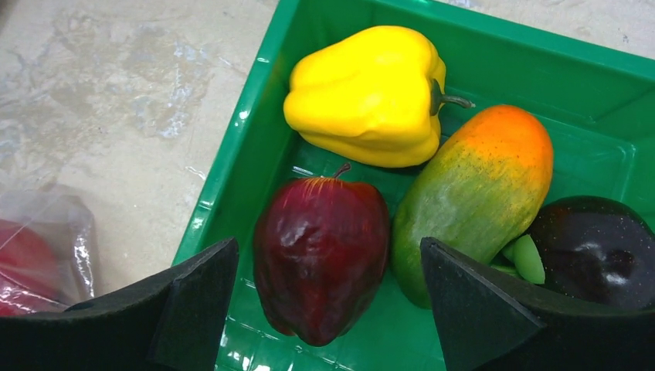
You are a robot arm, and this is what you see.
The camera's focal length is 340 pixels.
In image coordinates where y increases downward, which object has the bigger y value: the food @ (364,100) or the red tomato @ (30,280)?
the red tomato
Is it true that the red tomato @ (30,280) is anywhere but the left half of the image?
no
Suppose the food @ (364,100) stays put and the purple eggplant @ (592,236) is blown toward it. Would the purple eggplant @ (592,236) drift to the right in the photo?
no
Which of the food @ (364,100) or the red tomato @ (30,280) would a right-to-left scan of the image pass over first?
the food
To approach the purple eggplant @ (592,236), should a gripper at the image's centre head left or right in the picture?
right
